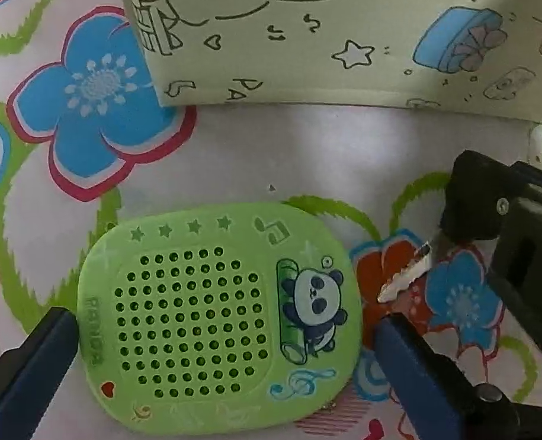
> Report the depth value at the green panda speaker near (220, 321). Measure in metres.
Close to 0.11 metres.
> What's the camera's distance to pixel (252, 19), in metres?
It's roughly 0.08 metres from the lens.
> Tell me the distance between pixel (233, 83) and the green panda speaker near (220, 321). Measure in metres.
roughly 0.08 metres
> What distance separates pixel (86, 209) from the camera, in metres?
The camera is 0.12 metres from pixel (86, 209).
> Taking depth into account, what's the distance between pixel (156, 362) and pixel (252, 19), in metres?
approx 0.10 metres
